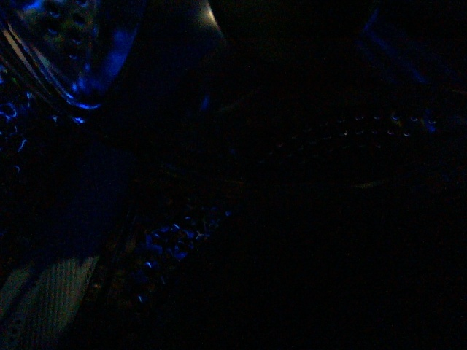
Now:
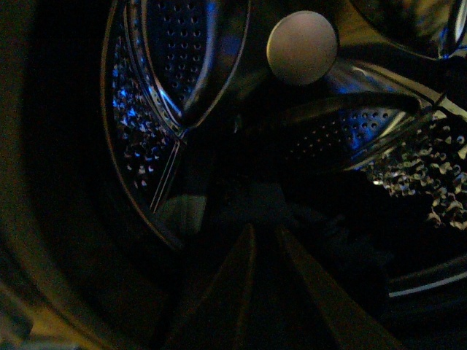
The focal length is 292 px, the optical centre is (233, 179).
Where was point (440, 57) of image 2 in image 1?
out of view
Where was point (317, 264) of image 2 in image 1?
on the gripper
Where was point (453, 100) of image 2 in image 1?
out of view
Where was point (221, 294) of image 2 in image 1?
on the gripper
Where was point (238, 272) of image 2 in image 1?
on the gripper
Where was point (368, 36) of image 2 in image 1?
out of view
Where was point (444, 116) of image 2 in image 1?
out of view
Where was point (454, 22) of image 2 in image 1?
out of view
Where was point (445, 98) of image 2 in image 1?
out of view
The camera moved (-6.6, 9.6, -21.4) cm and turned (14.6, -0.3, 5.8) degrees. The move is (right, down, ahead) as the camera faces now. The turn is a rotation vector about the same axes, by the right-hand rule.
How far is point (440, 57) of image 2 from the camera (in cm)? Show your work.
Match in image 1: out of view, so can't triangulate
Estimated depth: about 43.9 cm
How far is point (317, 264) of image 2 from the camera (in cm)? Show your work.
Match in image 1: it moves with the camera, so can't triangulate
Estimated depth: about 7.6 cm
